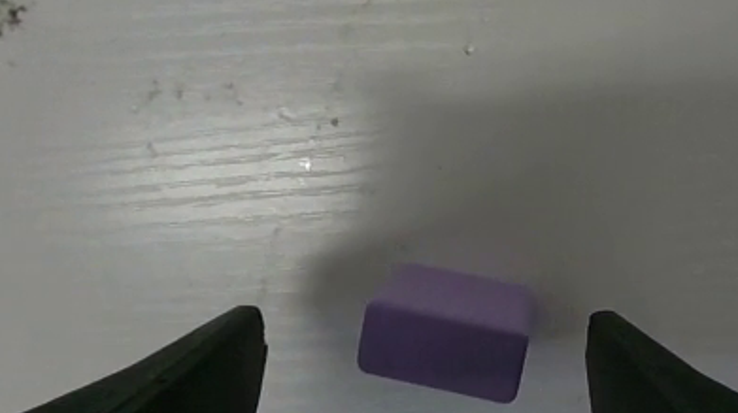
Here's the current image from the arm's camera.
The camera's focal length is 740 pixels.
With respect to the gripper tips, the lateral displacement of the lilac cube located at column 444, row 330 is 0.5 centimetres right.
